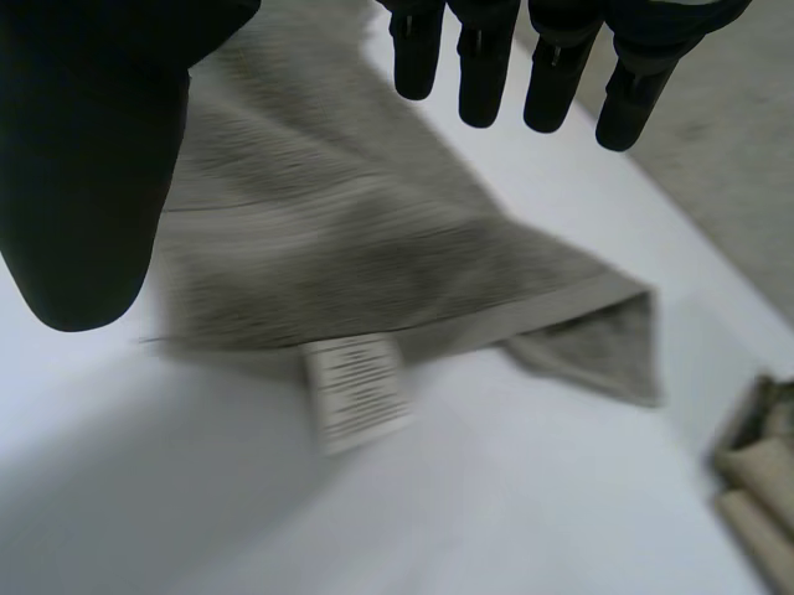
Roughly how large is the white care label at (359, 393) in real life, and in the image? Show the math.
Actual size ≈ 4.9 cm
Edge pixels: (348, 338), (369, 440)
Size in the image = sqrt((369 - 348)^2 + (440 - 338)^2) = 104 px
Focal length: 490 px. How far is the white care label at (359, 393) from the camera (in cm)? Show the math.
Depth = focal length * actual size / size in the image = 490 * 4.9 / 104 = 23.1 cm
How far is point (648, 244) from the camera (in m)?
0.489
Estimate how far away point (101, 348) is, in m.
0.191
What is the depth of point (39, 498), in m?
0.160
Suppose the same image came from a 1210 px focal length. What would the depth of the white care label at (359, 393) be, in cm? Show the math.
Depth = focal length * actual size / size in the image = 1210 * 4.9 / 104 = 57.0 cm
